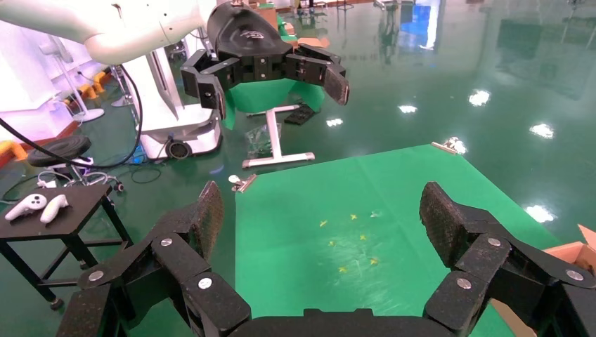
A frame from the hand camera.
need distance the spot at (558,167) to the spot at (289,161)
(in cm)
124.8
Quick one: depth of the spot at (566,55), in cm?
241.7
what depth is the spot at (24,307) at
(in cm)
122.9
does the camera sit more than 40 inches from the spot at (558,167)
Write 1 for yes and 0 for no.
1
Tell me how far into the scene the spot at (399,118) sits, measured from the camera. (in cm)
182.7
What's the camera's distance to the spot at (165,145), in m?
2.038
